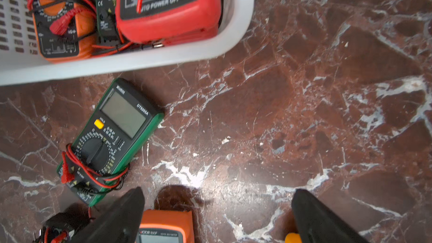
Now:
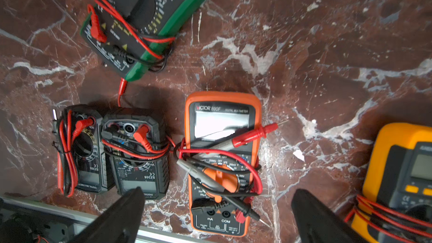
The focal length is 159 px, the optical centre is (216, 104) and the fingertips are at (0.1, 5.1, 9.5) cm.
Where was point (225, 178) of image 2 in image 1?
out of view
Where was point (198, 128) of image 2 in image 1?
out of view
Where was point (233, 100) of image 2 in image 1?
[165, 227]
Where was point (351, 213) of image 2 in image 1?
out of view
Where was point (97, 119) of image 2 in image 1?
[69, 232]
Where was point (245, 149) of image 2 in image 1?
out of view
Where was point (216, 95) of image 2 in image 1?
[154, 223]
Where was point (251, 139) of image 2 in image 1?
out of view
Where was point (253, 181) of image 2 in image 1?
out of view
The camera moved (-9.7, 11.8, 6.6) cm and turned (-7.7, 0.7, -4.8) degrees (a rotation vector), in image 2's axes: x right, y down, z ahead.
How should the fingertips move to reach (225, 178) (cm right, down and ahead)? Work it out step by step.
Match in image 1: out of view, so can't triangulate
Estimated depth ≈ 17.9 cm
Right of the camera ≈ 1.0 cm
Down from the camera ≈ 7.7 cm
From the fingertips = (right, down, depth) - fingertips = (1.0, 7.7, 17.9) - (0.1, 5.1, 9.5) = (0.9, 2.6, 8.4) cm
Between the fingers? no
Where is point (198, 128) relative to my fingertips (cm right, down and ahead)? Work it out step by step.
Match in image 1: out of view, so can't triangulate
Estimated depth ≈ 17.2 cm
Right of the camera ≈ -2.0 cm
Down from the camera ≈ 2.4 cm
From the fingertips = (right, down, depth) - fingertips = (-2.0, 2.4, 17.2) - (0.1, 5.1, 9.5) = (-2.1, -2.7, 7.7) cm
Between the fingers? no
